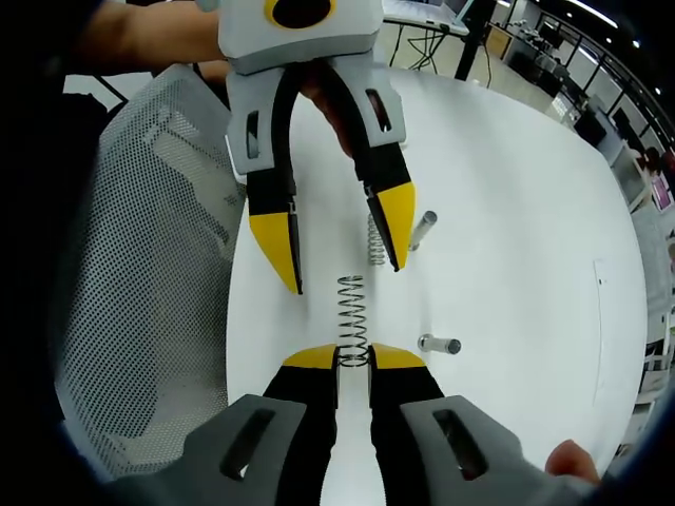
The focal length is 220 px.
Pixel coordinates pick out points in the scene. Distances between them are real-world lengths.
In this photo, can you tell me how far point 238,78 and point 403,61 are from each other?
1858 mm

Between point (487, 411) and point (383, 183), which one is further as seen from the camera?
point (487, 411)

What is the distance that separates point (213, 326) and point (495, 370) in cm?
31.3

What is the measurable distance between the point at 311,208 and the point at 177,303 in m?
0.17

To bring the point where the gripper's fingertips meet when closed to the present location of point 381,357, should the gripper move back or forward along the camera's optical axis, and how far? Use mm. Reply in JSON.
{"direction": "back", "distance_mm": 32}

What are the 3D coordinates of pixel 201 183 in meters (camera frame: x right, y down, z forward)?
(-0.170, -0.076, 0.215)

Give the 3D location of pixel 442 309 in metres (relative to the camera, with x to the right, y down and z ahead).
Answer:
(0.092, 0.058, 0.196)

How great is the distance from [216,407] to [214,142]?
31.9cm

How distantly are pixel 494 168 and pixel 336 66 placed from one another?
289 millimetres

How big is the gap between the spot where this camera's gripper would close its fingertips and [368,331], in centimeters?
6.6

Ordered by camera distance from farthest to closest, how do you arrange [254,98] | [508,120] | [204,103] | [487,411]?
[508,120] > [204,103] > [487,411] > [254,98]

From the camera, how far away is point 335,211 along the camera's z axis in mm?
232

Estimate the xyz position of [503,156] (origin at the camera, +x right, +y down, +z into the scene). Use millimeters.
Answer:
(256, -152, 278)

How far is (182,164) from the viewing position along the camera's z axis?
18.4cm

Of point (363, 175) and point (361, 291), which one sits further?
point (361, 291)

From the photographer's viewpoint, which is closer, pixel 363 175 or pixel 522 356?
pixel 363 175

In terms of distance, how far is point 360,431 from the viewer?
0.504ft

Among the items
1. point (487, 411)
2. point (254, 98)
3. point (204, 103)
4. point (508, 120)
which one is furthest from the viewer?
point (508, 120)

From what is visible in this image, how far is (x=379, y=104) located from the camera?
99 mm

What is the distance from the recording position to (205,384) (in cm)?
17.5

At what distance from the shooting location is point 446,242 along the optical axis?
0.725 feet

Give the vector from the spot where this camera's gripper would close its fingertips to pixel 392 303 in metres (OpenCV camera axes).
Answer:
(0.038, -0.012, 0.073)

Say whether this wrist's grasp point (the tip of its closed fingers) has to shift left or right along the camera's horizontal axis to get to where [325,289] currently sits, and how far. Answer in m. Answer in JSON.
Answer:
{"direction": "left", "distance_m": 0.024}

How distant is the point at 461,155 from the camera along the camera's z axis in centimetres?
27.0

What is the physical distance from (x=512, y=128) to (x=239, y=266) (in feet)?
1.75

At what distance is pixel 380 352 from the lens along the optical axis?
99mm

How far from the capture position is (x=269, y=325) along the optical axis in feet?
0.62
